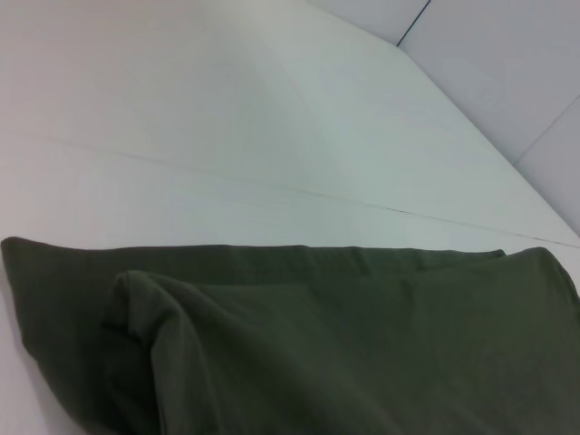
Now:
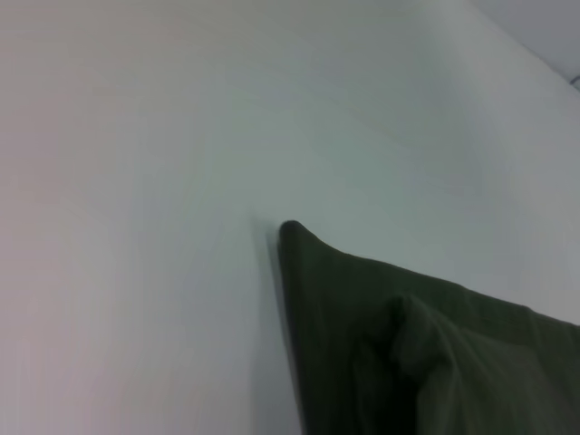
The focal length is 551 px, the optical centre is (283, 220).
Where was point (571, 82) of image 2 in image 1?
[397, 44]
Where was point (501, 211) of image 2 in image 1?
[334, 213]
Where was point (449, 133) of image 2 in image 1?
[271, 148]
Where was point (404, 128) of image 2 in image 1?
[221, 159]
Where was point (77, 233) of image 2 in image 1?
out of view
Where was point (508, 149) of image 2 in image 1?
[337, 143]
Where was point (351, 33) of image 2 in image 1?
[149, 70]
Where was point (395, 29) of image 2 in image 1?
[201, 49]
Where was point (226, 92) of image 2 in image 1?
out of view
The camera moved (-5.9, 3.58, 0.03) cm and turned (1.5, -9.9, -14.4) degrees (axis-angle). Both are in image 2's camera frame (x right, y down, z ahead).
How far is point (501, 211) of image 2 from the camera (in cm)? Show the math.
In image 1: (334, 213)
Lens distortion: small
Corrected for the turn = (334, 213) rotated by (-1.5, 9.9, 14.4) degrees = (430, 253)
Parallax in x = 430 - 501 = -71 px
Pixels from centre = 430 - 283 = 147 px
Depth = (focal length × move right - pixels from centre × move ahead) / parallax = (551 × (-5.9) - 147 × 0.03) / (-71) = (-3250.9 - 4.41) / (-71) = -3255.31 / (-71) = 45.8 cm
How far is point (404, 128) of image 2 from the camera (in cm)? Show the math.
In image 1: (221, 159)
Lens distortion: small
Corrected for the turn = (221, 159) rotated by (-1.5, 9.9, 14.4) degrees = (331, 172)
Parallax in x = 331 - 404 = -73 px
Pixels from centre = 331 - 283 = 48 px
Depth = (focal length × move right - pixels from centre × move ahead) / parallax = (551 × (-5.9) - 48 × 0.03) / (-73) = (-3250.9 - 1.44) / (-73) = -3252.34 / (-73) = 44.6 cm
